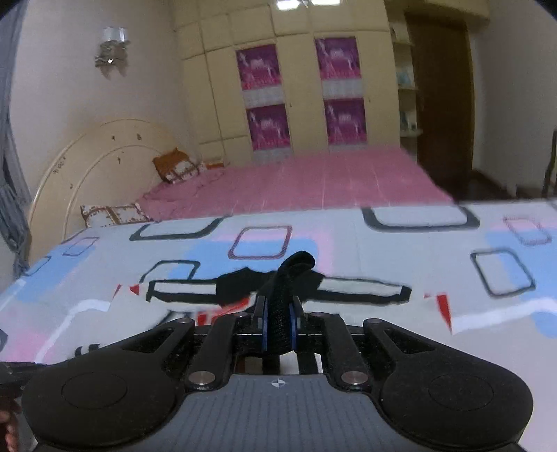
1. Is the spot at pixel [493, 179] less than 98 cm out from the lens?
no
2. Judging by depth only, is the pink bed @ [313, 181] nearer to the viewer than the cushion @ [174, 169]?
yes
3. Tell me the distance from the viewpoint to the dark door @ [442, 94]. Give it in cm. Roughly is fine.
About 219 cm.
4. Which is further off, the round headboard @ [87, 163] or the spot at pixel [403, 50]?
The spot at pixel [403, 50] is further.
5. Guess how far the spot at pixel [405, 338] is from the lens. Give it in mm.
About 77 mm from the camera.
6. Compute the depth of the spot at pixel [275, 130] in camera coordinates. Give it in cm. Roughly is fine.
It's roughly 234 cm from the lens.
